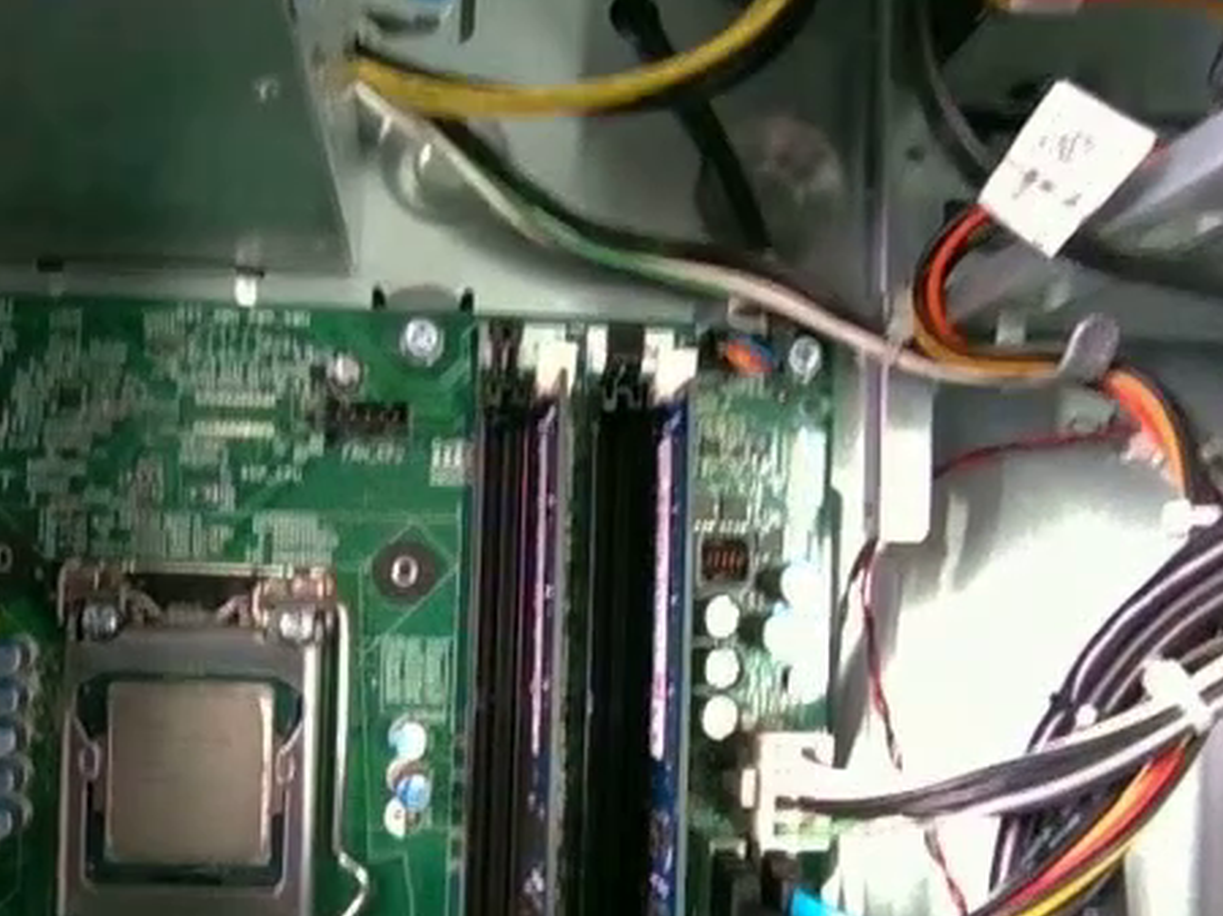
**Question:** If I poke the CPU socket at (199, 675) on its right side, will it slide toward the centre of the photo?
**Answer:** no

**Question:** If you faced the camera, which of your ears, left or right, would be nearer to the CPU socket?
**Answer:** right

